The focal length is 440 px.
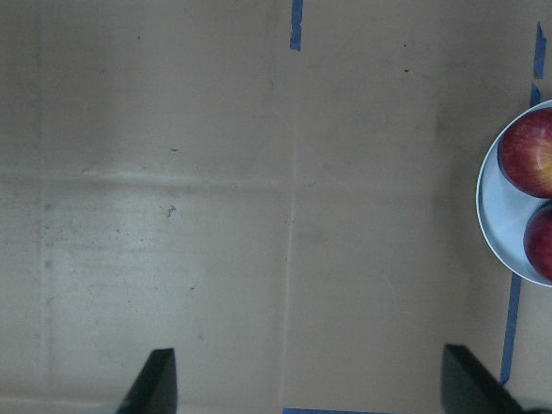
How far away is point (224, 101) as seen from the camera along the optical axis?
420mm

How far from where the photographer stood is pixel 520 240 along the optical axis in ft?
1.38

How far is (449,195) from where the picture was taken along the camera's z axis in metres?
0.43

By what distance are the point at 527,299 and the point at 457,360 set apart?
366 millimetres

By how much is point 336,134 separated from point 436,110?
0.10 metres

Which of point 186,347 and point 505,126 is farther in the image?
point 186,347

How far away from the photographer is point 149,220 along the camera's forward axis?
435mm

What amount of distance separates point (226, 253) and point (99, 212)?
134 millimetres

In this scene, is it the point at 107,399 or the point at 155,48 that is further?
the point at 107,399

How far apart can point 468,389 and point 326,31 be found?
36.0 centimetres

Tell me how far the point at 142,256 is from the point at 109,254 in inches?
1.31

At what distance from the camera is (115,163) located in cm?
42.9

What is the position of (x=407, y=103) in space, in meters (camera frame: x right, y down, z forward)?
(0.127, -0.099, 0.418)

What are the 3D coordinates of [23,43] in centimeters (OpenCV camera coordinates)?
(-24.5, -15.8, 41.6)

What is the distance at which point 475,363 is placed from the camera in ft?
0.43

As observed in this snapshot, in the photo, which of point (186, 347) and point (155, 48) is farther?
point (186, 347)

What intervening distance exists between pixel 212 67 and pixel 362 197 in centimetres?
19.3

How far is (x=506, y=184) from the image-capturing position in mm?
415

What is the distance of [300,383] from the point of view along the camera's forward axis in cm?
45.4

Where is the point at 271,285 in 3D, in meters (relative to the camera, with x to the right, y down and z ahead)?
(-0.004, 0.080, 0.441)

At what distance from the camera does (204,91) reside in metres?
0.42
